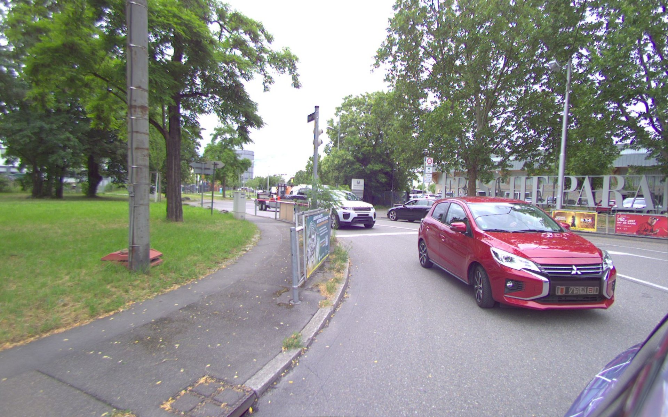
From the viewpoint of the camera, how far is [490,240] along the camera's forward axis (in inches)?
187

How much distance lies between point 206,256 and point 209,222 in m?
5.45

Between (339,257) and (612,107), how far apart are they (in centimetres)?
1979

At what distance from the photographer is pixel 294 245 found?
454cm

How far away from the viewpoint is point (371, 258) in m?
8.04

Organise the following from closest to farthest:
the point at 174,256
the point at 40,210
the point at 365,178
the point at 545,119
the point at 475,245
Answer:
the point at 475,245 → the point at 174,256 → the point at 40,210 → the point at 545,119 → the point at 365,178

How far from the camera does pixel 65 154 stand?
65.1ft

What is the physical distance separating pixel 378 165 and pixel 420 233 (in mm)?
29766

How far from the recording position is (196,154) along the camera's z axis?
1758 inches

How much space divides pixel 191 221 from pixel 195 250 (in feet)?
18.1

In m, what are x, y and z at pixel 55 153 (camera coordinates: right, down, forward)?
(-15.65, -2.79, 19.70)

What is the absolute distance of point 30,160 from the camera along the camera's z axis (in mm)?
23281

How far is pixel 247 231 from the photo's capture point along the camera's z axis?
9.74 metres

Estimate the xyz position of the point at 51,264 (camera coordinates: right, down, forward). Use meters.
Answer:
(-4.24, 0.88, 5.26)

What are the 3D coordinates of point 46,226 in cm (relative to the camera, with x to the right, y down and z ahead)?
(-728, 55, 888)

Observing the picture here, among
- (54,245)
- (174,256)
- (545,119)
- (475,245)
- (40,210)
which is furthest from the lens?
(545,119)

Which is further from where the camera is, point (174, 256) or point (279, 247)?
point (279, 247)

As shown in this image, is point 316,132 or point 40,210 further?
point 40,210

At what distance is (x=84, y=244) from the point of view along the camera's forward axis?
697 cm

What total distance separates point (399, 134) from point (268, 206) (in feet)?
42.4

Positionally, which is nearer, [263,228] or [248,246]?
[248,246]

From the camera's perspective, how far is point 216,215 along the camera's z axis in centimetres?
1427

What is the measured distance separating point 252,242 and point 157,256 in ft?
10.6
